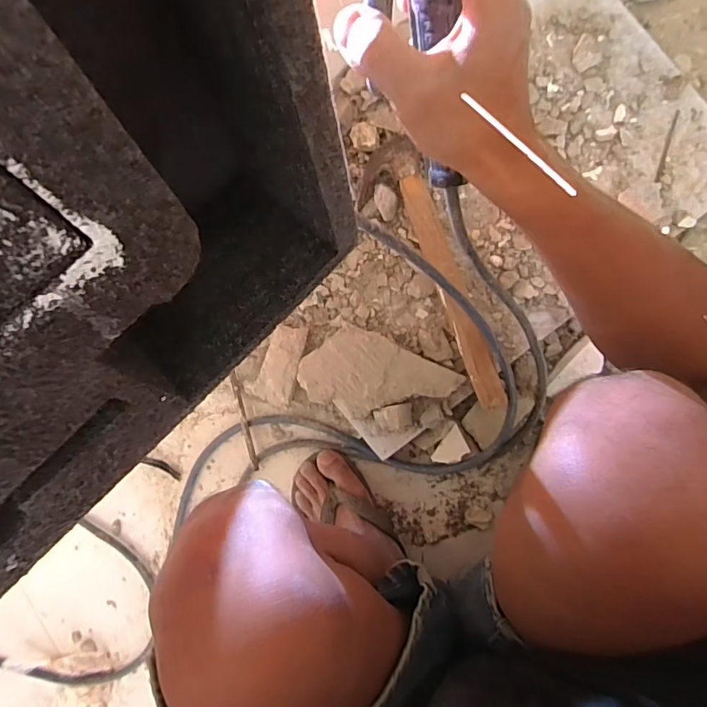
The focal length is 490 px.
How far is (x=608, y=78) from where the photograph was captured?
0.505 m

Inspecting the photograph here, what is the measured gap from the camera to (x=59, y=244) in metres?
0.089

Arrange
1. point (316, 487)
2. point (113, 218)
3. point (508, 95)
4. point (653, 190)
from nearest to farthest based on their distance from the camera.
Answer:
1. point (113, 218)
2. point (508, 95)
3. point (653, 190)
4. point (316, 487)

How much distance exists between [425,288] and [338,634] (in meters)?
0.375

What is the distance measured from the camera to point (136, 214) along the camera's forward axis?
96 mm

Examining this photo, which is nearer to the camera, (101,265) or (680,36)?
(101,265)

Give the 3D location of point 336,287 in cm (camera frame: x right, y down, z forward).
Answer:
(-1.9, -7.5, 54.8)

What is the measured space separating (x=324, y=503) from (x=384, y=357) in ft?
0.639

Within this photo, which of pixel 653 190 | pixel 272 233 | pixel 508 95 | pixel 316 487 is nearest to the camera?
pixel 272 233

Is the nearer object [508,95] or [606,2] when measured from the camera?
[508,95]

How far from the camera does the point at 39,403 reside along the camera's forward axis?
112 mm

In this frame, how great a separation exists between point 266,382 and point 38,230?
1.562 ft

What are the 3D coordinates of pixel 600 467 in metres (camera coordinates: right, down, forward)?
(0.101, 0.047, 0.198)

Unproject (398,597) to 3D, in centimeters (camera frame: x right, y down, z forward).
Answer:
(3.1, 16.8, 33.4)

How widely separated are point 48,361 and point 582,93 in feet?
1.890

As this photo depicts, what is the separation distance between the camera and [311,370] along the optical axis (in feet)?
1.723

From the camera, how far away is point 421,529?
599mm

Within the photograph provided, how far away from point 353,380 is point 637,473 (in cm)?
34.7

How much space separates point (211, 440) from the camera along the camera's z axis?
2.099 ft

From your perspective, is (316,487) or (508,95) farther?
(316,487)

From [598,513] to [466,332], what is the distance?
0.323 meters

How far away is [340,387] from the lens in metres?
0.525

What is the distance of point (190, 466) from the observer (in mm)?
650
